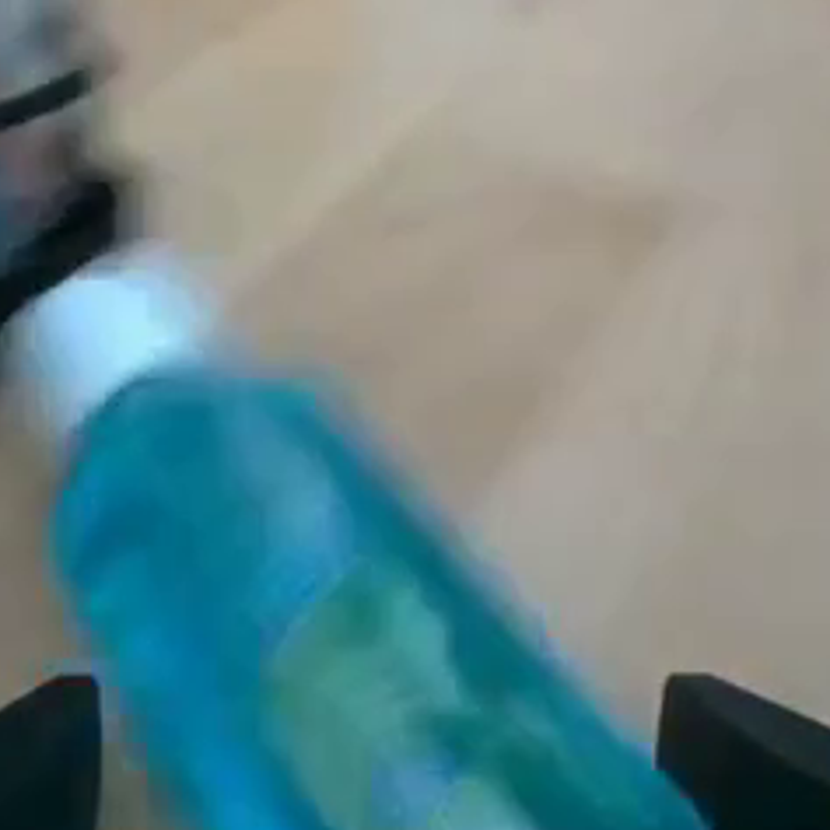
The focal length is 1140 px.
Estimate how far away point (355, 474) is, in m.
0.11
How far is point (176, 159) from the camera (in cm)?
19.1
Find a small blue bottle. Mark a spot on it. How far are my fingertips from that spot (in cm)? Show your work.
Where the fingertips would meet: at (373, 714), depth: about 11.0 cm
Small blue bottle: at (344, 733), depth: about 9.4 cm
Ahead = object depth - fingertip depth = 9.4 - 11.0 = -1.6 cm
Right of the fingertips: about -0.4 cm
Down from the fingertips: about -0.1 cm
Distance = sqrt(ahead^2 + right^2 + down^2) = sqrt((-1.6)^2 + (-0.4)^2 + (-0.1)^2) = 1.7 cm
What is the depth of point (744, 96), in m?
0.20
